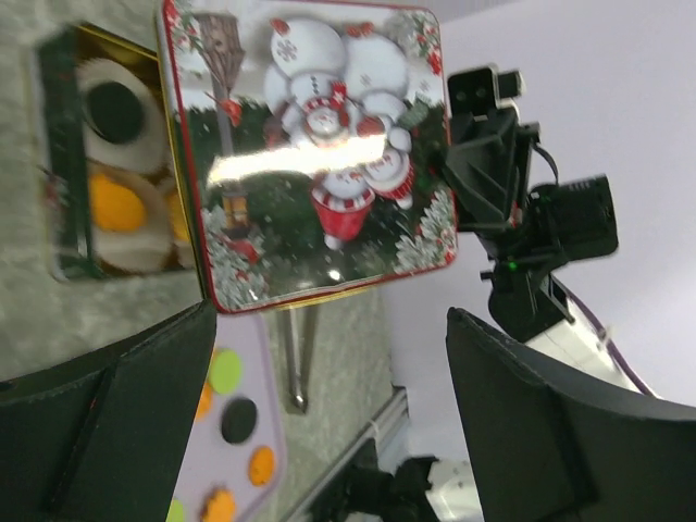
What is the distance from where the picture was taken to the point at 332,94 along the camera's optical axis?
0.744ft

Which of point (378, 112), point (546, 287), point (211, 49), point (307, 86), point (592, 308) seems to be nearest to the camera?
point (211, 49)

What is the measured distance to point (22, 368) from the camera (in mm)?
276

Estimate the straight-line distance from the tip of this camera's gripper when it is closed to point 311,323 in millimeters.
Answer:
455

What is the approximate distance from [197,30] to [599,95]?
0.713 meters

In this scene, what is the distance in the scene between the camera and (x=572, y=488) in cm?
6.7

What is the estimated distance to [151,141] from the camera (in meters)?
0.354

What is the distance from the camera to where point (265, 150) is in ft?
0.708

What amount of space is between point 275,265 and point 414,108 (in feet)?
0.407

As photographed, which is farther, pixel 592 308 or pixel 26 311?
pixel 592 308

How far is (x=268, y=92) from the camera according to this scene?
0.212m

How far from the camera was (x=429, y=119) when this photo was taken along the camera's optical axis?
0.257m

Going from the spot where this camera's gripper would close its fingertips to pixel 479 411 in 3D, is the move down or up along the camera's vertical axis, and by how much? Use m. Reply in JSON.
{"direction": "down", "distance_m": 0.021}

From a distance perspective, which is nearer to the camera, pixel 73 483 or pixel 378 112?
pixel 73 483

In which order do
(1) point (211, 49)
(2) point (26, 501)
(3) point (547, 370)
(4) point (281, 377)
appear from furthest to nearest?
(4) point (281, 377) → (1) point (211, 49) → (3) point (547, 370) → (2) point (26, 501)

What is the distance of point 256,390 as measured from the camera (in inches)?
18.76

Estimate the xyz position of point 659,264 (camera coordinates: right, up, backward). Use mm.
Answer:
(506, -2, -680)

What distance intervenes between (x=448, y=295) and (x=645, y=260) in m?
0.333

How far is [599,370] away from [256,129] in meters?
0.381

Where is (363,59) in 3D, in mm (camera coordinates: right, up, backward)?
(10, 113, -233)

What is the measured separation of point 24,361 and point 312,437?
388 millimetres

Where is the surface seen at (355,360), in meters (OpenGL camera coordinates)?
(0.014, -0.161, -0.710)

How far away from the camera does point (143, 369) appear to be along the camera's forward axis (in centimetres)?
9.7

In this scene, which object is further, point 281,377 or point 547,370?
point 281,377

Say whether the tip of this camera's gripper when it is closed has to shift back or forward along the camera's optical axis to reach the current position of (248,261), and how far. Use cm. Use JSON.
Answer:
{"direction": "forward", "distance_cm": 7.3}

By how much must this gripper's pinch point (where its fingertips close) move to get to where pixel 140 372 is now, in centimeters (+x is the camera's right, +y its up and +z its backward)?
(-4.1, -0.7, 5.3)

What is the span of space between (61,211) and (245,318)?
223 millimetres
